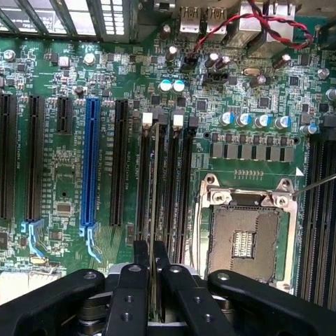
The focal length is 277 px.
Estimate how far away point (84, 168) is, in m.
0.20
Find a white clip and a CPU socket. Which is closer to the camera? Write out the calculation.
White clip: at (148, 117), depth ≈ 18.4 cm
CPU socket: at (247, 238), depth ≈ 20.4 cm
Depths: 18.4 < 20.4
Closer: white clip
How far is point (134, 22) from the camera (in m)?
0.17
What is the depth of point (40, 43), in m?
0.20
